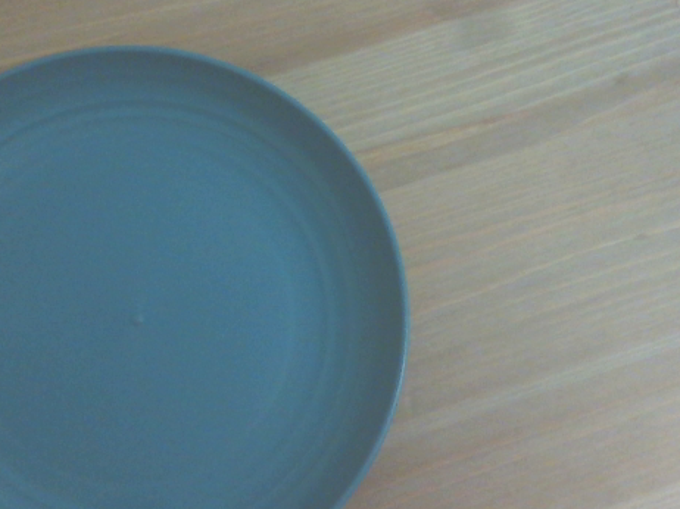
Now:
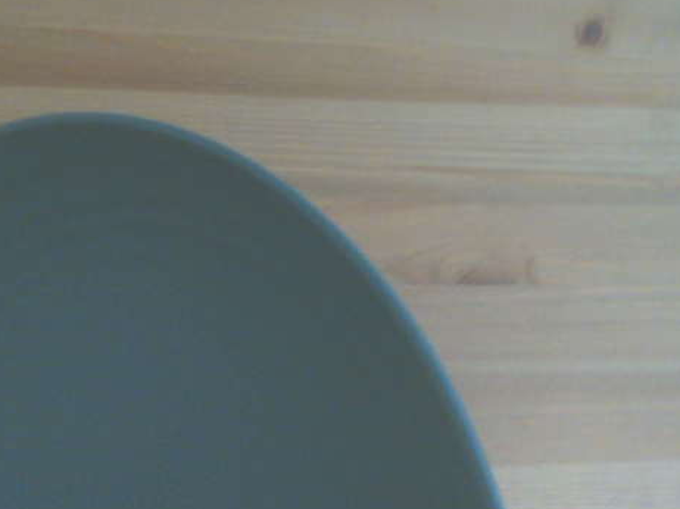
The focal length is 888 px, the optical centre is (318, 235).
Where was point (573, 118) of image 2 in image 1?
[347, 72]
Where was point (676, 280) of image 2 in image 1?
[545, 262]
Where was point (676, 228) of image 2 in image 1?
[530, 186]
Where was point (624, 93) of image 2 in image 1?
[415, 10]
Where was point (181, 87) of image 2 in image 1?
out of view
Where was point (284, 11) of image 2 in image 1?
out of view
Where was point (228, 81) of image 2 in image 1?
out of view
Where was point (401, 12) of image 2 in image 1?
out of view
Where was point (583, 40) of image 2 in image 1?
out of view
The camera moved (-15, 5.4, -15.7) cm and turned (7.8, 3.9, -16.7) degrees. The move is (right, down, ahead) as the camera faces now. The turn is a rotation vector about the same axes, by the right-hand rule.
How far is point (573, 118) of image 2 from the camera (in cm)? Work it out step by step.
Match in image 1: (347, 72)
Lens distortion: small
With the camera's turn undone = (347, 72) rotated by (-7.8, -3.9, 16.7) degrees = (315, 199)
Shift in x = 315 - 573 = -258 px
Pixels from centre = 315 - 318 = -3 px
Depth = (focal length * move right - pixels from centre * move ahead) / shift = (888 * (-15) - (-3) * (-15.7)) / (-258) = (-13320 - 47.1) / (-258) = -13367.1 / (-258) = 51.8 cm
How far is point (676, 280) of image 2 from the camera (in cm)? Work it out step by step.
Match in image 1: (545, 262)
Lens distortion: small
With the camera's turn undone = (545, 262) rotated by (-7.8, -3.9, 16.7) degrees = (451, 437)
Shift in x = 451 - 676 = -225 px
Pixels from centre = 451 - 318 = 133 px
Depth = (focal length * move right - pixels from centre * move ahead) / shift = (888 * (-15) - 133 * (-15.7)) / (-225) = (-13320 - (-2088.1)) / (-225) = -11231.9 / (-225) = 49.9 cm
